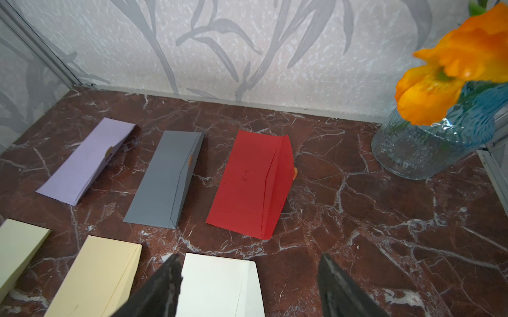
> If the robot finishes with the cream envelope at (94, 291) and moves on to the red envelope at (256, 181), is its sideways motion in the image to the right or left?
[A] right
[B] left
A
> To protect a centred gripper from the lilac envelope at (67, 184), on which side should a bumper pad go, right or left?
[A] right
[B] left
B
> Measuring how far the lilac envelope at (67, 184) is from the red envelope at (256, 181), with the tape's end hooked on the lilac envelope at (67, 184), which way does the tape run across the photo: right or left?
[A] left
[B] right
B
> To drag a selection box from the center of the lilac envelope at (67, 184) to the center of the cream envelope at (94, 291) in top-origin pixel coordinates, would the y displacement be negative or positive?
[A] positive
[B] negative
A
